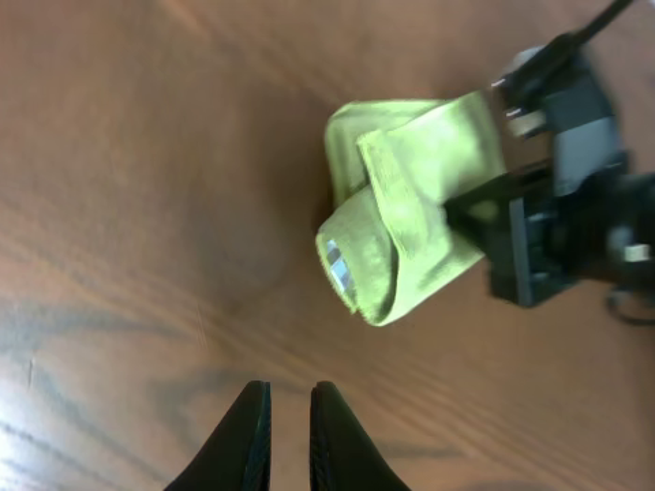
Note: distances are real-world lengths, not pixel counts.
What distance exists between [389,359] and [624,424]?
0.243m

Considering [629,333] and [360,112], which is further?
[629,333]

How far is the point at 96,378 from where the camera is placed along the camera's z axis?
0.234m

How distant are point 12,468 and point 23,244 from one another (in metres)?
0.117

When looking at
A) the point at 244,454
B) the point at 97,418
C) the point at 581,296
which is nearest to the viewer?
the point at 244,454

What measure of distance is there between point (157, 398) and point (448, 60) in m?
0.340

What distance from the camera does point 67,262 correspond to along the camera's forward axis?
23.6 centimetres

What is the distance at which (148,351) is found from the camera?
0.248 metres

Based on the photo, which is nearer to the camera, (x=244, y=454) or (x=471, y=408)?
(x=244, y=454)

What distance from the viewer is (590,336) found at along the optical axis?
0.402 meters

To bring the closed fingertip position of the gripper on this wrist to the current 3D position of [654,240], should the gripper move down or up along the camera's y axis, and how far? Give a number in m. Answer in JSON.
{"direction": "up", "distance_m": 0.036}

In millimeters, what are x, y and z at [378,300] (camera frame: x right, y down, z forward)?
(31, 34, 279)

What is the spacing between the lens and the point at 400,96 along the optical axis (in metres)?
0.352

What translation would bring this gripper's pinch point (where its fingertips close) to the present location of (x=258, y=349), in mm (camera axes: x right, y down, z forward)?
(-34, 32, 181)

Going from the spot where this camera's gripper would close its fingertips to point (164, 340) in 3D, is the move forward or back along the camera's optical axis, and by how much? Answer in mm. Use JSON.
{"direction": "forward", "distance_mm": 158}

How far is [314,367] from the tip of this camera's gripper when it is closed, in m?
0.201

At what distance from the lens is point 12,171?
0.755ft

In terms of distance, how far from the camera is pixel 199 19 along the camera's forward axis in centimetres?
29.0

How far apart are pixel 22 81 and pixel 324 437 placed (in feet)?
0.896

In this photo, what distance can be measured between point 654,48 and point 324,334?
1.621 feet

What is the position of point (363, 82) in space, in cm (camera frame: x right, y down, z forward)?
(2.7, -12.3, 33.9)

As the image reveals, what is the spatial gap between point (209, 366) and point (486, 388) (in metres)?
0.212

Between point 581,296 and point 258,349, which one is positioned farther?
point 581,296

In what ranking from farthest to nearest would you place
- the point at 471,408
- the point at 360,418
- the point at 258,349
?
the point at 471,408, the point at 360,418, the point at 258,349

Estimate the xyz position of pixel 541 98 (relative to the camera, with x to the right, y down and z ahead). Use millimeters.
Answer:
(106, -73, 231)

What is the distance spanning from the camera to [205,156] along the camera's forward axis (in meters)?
0.278

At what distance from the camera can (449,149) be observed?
1.005 feet
